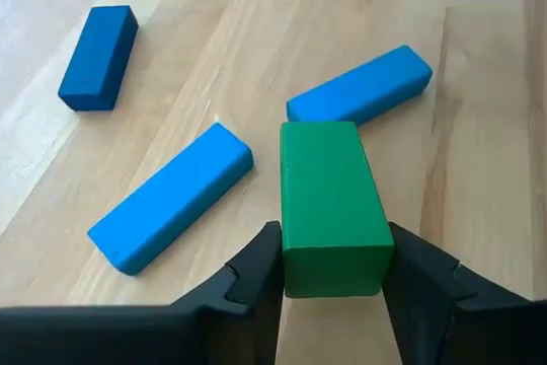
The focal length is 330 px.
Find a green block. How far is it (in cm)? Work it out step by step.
Location: (337, 238)
Edges: (283, 210), (382, 207)
Size in pixels = √((382 - 283)² + (210 - 207)²) = 99 px
Real size ≈ 2.8 cm
Distance from the camera = focal length · real size / size in pixels = 330 · 2.8 / 99 = 9.3 cm
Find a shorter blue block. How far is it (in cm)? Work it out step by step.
Location: (135, 232)
Edges: (107, 257), (241, 142)
Size in pixels = √((241 - 107)² + (257 - 142)²) = 177 px
Real size ≈ 7.4 cm
Distance from the camera = focal length · real size / size in pixels = 330 · 7.4 / 177 = 13.8 cm
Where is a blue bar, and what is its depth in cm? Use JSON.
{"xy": [90, 86], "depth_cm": 17.4}
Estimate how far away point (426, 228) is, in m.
0.147
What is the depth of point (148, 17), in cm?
21.8
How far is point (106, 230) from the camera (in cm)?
13.7
